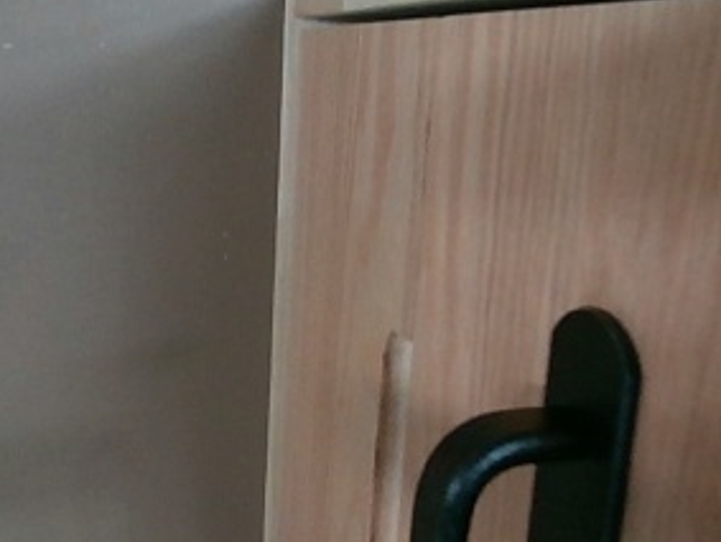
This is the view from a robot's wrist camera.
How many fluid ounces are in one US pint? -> 16 fluid ounces
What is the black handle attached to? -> The black handle is mounted on the front of a wooden panel.
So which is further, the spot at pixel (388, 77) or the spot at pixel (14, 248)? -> The spot at pixel (14, 248)
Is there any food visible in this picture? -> No, there isn't.
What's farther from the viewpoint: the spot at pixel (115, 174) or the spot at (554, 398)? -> The spot at pixel (115, 174)
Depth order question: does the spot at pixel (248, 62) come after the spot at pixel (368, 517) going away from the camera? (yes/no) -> Yes
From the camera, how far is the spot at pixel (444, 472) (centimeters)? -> Approx. 18.5 cm
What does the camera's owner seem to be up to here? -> It may be approaching the handle to open or close the wooden panel, though no action is clearly visible.
